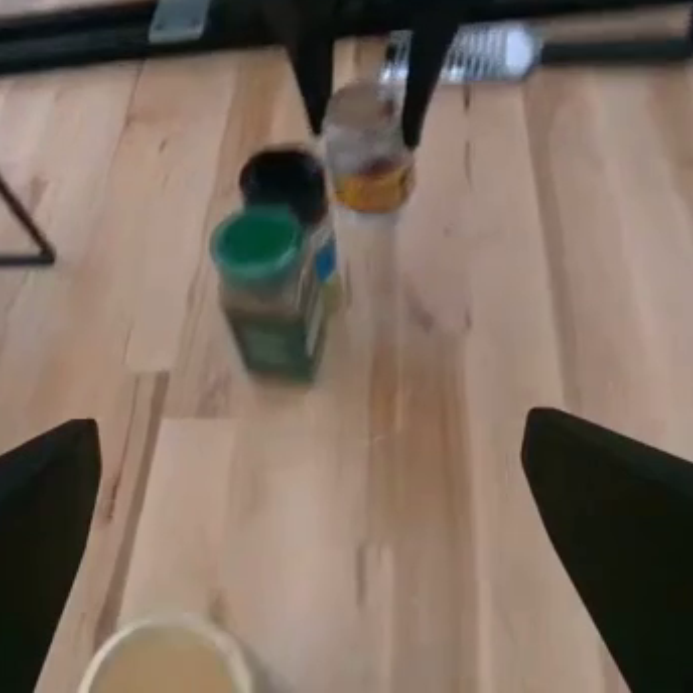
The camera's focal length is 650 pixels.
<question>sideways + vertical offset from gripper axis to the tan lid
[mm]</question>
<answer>left by 36 mm, down by 115 mm</answer>
